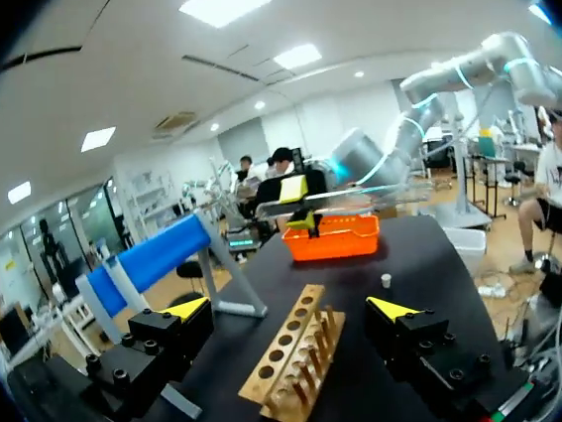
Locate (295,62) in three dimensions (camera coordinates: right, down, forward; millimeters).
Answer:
(213, -2363, 2724)

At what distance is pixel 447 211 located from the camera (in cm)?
198.5

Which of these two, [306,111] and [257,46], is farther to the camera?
[306,111]

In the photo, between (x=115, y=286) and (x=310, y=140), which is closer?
(x=115, y=286)

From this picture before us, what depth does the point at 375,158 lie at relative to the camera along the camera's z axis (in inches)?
16.58

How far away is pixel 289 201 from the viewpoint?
0.731ft

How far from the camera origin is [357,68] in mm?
3216

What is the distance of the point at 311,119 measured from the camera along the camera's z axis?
498.3 centimetres

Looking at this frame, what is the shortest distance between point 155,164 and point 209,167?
6.233ft

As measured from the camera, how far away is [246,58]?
7.537 feet

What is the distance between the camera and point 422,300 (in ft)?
1.064

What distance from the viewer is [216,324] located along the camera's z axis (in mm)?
453

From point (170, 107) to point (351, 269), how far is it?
12.278 feet

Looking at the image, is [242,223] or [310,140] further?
[310,140]

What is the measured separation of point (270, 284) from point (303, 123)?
5.213 meters

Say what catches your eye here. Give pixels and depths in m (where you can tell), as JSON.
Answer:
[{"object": "rack", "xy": [291, 367]}, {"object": "stopper", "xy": [386, 279], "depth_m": 0.401}, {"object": "orange tray", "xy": [335, 241], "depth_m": 0.585}]

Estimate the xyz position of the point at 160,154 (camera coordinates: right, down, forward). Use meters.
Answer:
(-3.049, -1.465, 4.566)

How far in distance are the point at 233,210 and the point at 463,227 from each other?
3.020 metres
